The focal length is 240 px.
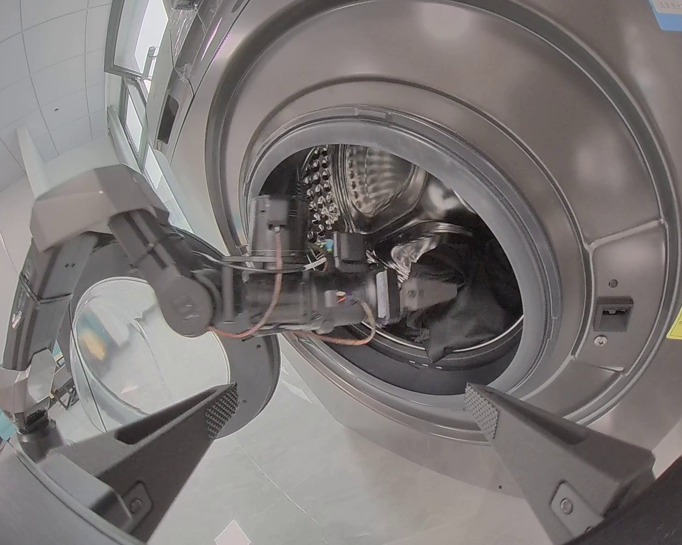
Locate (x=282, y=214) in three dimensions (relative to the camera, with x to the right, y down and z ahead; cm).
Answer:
(-4.8, -4.8, 19.7)

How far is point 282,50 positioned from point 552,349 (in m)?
0.267

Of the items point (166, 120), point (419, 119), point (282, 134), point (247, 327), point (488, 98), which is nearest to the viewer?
point (488, 98)

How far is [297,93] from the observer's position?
0.142 m

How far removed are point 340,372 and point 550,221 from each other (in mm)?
354

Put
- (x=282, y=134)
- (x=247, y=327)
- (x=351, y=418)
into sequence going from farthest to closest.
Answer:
1. (x=351, y=418)
2. (x=247, y=327)
3. (x=282, y=134)

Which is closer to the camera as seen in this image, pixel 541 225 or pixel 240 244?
pixel 541 225

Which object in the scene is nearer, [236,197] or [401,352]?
[236,197]

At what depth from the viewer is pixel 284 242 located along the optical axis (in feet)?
0.652

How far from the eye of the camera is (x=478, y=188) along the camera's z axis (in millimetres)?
109

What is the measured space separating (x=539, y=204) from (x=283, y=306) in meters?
0.189

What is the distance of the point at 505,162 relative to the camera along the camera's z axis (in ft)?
0.319

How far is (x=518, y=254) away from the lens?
0.114 meters

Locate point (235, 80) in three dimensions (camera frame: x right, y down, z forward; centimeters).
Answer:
(-8.7, -15.6, 15.7)

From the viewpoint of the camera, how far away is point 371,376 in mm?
321

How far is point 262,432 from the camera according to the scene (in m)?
0.696

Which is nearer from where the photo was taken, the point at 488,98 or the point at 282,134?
the point at 488,98

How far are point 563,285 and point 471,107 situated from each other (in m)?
0.106

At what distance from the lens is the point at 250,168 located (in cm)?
21.9

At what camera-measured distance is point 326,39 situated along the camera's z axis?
105mm

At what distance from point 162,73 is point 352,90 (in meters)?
0.264

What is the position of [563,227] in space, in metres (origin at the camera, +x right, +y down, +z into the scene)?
(0.111, -0.022, 0.094)

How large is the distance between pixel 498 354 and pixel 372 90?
27.4 centimetres
